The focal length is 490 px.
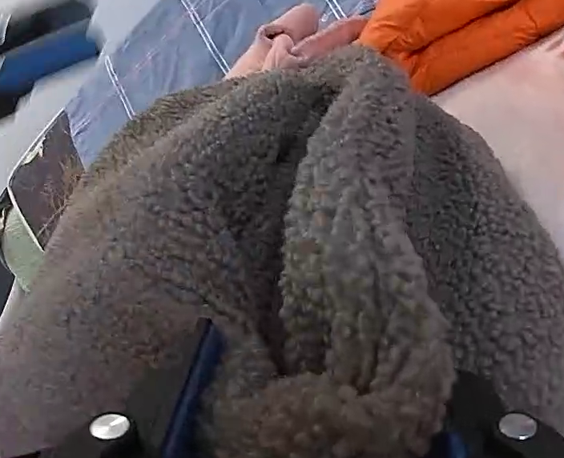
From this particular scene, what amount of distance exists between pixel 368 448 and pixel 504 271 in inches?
2.97

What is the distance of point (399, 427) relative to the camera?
0.085 meters

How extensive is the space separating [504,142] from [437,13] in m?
0.136

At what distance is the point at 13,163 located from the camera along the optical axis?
1760 millimetres

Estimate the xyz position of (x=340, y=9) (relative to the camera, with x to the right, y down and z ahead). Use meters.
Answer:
(0.127, -0.492, 1.028)

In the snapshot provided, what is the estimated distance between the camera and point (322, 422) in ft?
0.289

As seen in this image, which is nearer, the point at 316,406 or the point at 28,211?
the point at 316,406

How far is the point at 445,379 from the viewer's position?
0.089 metres

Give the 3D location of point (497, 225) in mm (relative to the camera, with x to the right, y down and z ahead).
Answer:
(68, -1, 146)

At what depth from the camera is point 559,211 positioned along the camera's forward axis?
19.1cm

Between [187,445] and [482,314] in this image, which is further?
[482,314]

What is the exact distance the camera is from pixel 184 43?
1.223 metres

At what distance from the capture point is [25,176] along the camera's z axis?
1.581 metres

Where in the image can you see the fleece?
(327,233)

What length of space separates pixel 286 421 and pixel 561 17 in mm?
335

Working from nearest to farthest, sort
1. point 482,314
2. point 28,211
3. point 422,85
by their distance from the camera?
point 482,314 → point 422,85 → point 28,211

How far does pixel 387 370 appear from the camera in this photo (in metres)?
0.091

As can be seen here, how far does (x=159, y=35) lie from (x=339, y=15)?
52.1 centimetres
